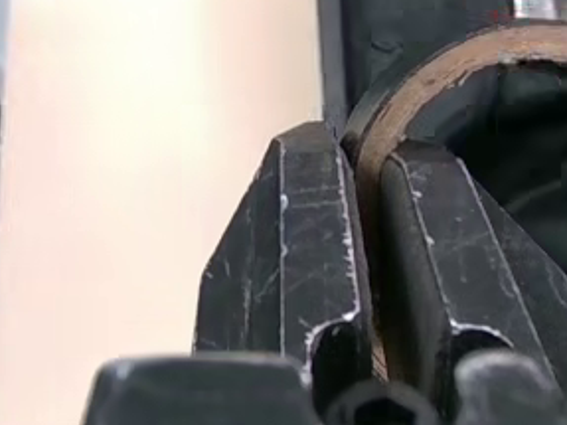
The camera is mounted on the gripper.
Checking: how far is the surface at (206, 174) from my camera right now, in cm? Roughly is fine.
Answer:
16 cm
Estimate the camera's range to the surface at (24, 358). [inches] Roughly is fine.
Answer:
7 in
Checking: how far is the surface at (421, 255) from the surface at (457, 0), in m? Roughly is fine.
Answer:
0.07 m
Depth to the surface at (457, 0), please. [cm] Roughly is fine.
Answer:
12 cm
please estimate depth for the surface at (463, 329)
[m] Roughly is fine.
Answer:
0.06 m
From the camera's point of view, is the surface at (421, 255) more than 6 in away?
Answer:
no
